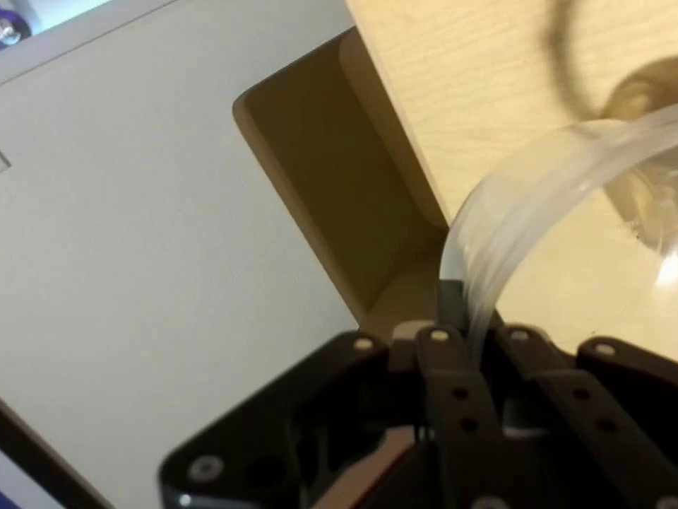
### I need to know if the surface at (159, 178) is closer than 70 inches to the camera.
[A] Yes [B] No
A

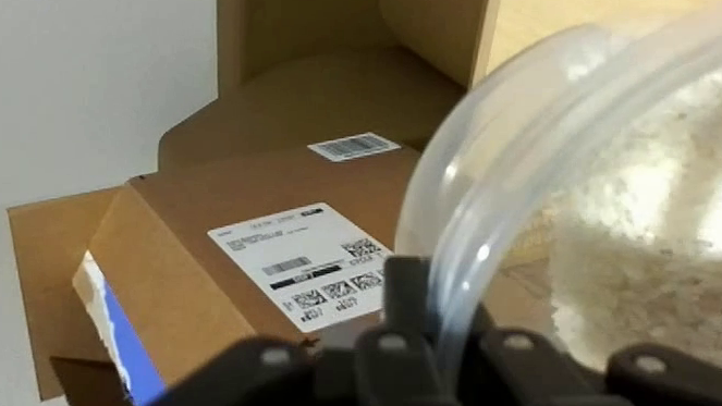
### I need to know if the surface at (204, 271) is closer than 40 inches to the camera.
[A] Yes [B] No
A

